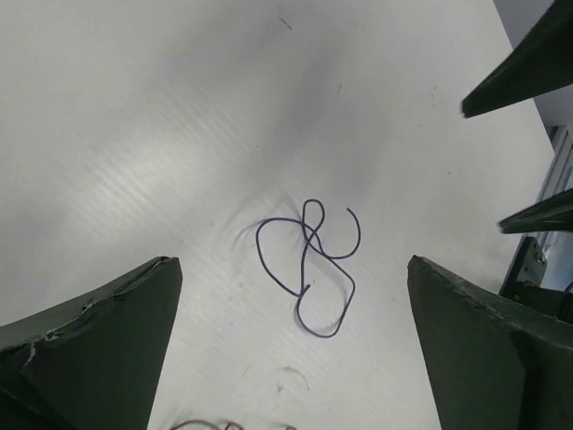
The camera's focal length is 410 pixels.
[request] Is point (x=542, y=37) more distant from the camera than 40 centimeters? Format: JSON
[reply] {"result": false}
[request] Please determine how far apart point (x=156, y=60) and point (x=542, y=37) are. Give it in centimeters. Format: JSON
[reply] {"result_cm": 21.7}
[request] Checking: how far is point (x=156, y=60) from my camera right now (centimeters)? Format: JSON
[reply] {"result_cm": 24.2}
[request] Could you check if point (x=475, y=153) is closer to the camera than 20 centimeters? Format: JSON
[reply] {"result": false}
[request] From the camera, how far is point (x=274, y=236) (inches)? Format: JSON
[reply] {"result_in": 11.6}
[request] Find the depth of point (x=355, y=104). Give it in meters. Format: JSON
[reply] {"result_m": 0.338}
